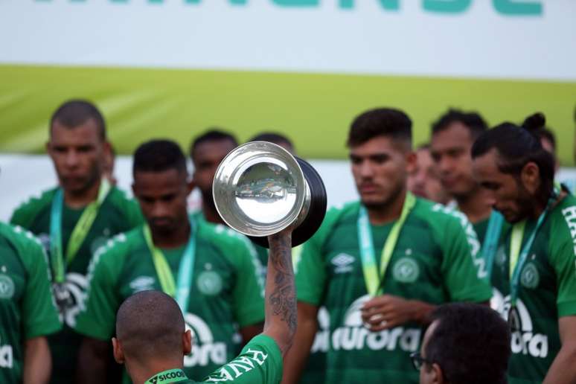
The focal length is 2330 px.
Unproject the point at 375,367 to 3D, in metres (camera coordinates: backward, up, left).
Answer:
(-12.30, -0.93, -0.46)

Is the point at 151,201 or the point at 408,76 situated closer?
the point at 151,201

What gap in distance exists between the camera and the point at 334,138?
16937mm

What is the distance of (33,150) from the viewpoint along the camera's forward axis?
1641cm

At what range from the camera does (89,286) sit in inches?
526

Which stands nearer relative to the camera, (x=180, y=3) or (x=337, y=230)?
(x=337, y=230)

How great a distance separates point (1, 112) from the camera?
54.1 feet

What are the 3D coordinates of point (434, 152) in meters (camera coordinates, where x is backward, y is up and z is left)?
(-15.67, 0.26, -0.98)

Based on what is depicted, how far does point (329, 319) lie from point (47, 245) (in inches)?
88.1

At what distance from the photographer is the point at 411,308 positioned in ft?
39.9

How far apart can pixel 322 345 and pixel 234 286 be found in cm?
143

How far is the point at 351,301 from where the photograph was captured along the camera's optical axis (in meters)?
12.5

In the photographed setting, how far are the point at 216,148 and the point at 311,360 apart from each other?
195 cm

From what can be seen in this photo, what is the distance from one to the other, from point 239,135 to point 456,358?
30.0 ft

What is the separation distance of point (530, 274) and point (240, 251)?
240 cm

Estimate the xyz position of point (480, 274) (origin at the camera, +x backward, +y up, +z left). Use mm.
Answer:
(-12406, -438, -1024)

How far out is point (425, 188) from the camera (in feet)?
60.0

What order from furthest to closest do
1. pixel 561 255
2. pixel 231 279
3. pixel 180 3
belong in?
pixel 180 3
pixel 231 279
pixel 561 255

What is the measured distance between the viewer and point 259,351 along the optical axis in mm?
8242

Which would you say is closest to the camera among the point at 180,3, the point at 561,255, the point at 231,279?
the point at 561,255

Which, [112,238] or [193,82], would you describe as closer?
[112,238]

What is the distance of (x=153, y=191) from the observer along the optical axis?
13305mm

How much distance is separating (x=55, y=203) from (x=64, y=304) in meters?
0.85
